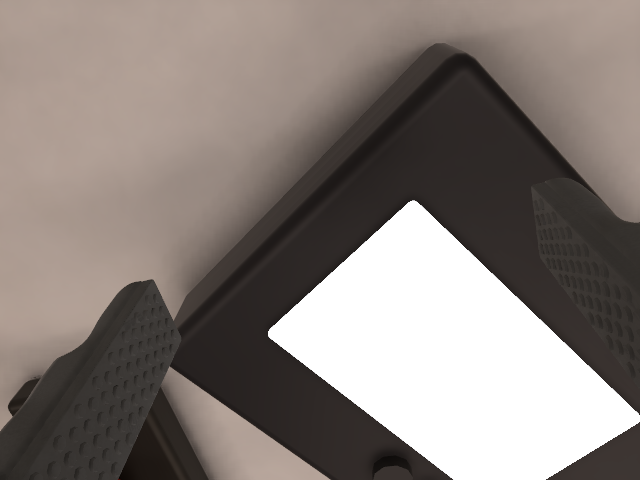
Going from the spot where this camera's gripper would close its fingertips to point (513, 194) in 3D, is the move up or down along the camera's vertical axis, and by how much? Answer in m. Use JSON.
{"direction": "up", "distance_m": 0.036}

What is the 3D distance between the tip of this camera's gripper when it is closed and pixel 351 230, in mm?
191

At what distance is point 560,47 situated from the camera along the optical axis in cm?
36.9

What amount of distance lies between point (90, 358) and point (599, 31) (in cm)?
38.8

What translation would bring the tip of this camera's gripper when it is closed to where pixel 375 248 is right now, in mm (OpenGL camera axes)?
(29, 3, -188)

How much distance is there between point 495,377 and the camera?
1.226 feet

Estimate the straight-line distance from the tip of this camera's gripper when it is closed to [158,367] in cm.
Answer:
5.6

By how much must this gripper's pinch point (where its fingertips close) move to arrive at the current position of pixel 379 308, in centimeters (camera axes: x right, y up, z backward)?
(3.4, -3.8, -20.7)

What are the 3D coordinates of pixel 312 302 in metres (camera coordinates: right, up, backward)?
(-0.005, -0.042, -0.352)

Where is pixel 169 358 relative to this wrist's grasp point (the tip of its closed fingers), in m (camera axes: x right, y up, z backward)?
(-0.048, -0.025, -0.002)

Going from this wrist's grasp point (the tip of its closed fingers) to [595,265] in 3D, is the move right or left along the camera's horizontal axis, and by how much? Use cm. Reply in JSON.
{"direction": "right", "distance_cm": 4.7}

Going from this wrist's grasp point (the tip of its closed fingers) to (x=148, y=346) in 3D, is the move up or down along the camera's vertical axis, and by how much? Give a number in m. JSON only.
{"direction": "down", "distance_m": 0.020}

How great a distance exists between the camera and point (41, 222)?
0.440 meters

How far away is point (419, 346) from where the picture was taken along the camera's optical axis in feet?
1.196

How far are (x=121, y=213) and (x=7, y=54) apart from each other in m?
0.140

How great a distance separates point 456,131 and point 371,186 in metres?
0.059

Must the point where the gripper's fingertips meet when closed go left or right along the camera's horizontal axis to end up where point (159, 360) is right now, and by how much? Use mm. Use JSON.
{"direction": "left", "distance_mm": 49}

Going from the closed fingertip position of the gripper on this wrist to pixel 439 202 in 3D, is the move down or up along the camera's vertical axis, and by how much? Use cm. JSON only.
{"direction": "up", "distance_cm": 3.1}

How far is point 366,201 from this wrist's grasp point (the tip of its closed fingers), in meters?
0.185

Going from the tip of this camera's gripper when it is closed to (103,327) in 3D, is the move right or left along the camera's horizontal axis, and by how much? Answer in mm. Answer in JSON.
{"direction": "left", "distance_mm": 59}
